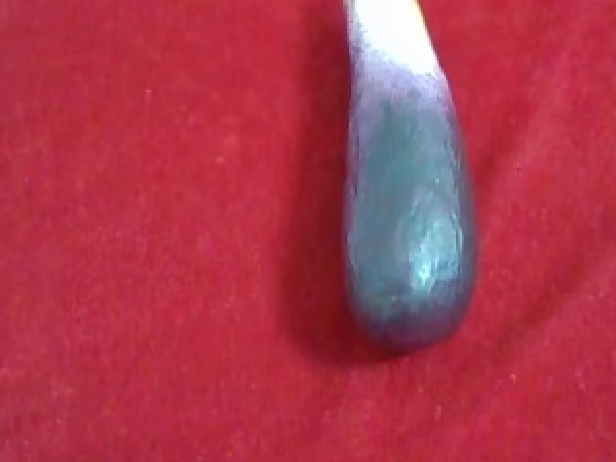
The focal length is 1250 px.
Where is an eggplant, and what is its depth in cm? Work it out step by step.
Position in the image: (403, 165)
Opposite edges: (348, 151), (463, 151)
Size in pixels = 463 - 348 = 115 px
Physical size ≈ 3.7 cm
Distance = focal length × physical size / size in pixels = 1250 × 3.7 / 115 = 40.2 cm
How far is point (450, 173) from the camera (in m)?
0.39
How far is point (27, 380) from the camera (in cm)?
39.4
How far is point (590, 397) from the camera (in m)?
0.39
